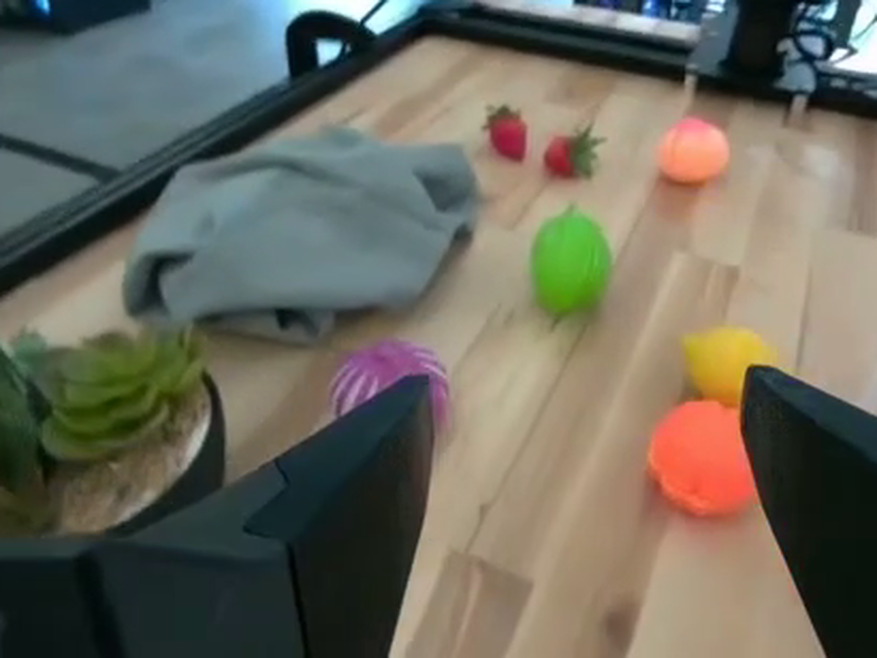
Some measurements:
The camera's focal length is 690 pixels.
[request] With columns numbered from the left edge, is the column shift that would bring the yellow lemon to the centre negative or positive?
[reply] Negative.
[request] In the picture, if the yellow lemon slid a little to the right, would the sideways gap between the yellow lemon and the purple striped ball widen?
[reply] Yes.
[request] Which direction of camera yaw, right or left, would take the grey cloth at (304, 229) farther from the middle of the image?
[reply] Right.
